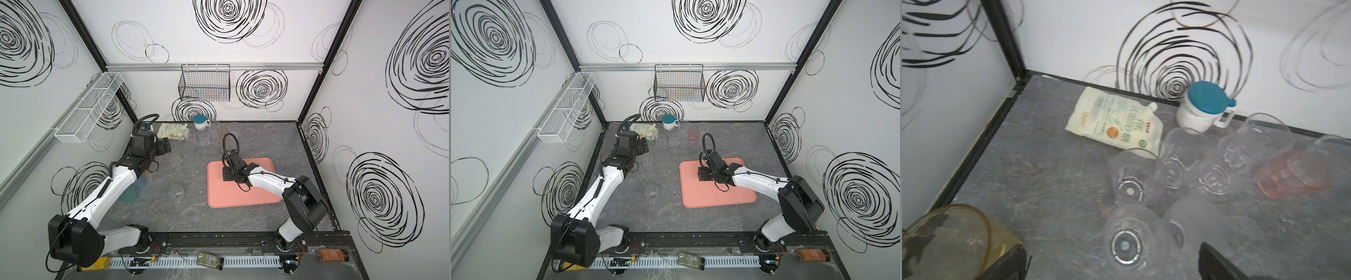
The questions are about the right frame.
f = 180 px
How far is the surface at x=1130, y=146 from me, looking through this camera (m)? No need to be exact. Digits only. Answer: 0.39
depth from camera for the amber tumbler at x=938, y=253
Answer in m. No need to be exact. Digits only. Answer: 0.15
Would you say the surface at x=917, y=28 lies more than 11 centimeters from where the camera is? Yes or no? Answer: Yes
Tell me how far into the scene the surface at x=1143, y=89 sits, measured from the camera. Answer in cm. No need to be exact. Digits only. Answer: 52
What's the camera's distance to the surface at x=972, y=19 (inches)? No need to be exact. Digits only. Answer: 14
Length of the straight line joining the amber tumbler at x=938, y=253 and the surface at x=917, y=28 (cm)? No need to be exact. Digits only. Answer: 32
